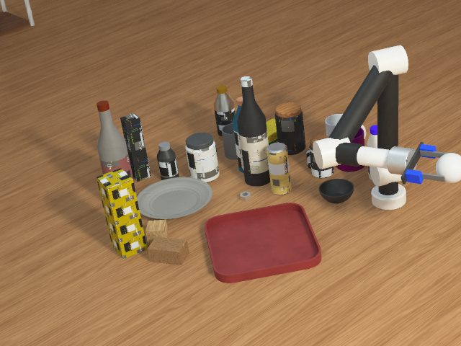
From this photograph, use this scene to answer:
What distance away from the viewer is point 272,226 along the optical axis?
2.17 metres

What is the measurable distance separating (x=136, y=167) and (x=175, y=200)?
0.571 feet

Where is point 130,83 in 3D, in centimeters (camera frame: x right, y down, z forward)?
(-35.0, -31.2, 306.7)

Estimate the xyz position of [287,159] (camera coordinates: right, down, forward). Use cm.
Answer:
(14.6, -3.4, 226.1)

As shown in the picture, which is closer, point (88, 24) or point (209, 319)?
point (209, 319)

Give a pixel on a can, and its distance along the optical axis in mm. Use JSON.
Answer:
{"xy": [279, 169], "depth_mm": 2260}

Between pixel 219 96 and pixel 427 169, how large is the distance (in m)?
0.64

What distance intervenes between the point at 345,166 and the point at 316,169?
0.277ft

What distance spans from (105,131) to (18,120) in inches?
31.02

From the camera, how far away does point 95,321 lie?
76.36 inches

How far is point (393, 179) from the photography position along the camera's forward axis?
2.15m

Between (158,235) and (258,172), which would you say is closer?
(158,235)

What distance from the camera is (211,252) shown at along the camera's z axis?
207.6 cm

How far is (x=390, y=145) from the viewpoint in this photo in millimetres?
2097

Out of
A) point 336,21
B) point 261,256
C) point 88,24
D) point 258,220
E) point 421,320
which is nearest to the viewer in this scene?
point 421,320

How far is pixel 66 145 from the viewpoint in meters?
2.71

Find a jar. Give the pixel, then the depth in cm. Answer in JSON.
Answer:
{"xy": [290, 127], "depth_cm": 243.4}

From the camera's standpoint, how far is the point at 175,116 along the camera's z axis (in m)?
2.80

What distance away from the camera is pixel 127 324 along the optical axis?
191.9 centimetres
